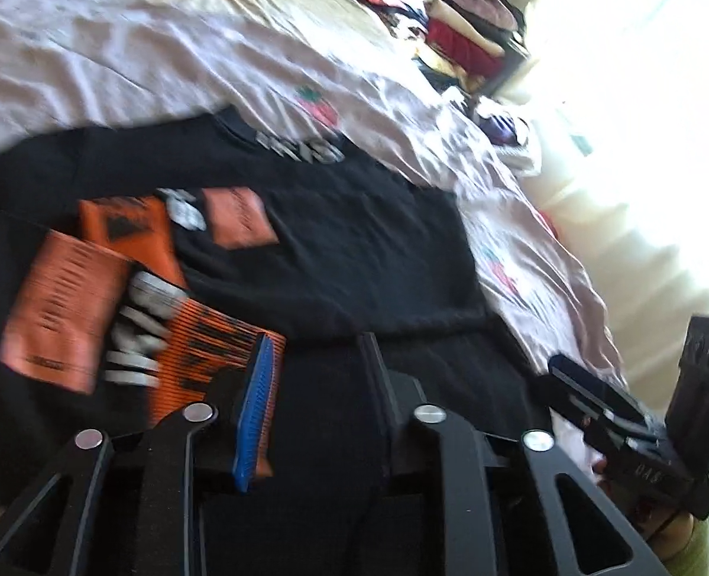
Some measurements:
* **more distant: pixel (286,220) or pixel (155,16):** pixel (155,16)
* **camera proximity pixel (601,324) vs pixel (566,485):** pixel (566,485)
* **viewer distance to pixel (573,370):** 25.2 cm
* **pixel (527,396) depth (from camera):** 31.4 cm
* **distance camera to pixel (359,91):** 48.5 cm
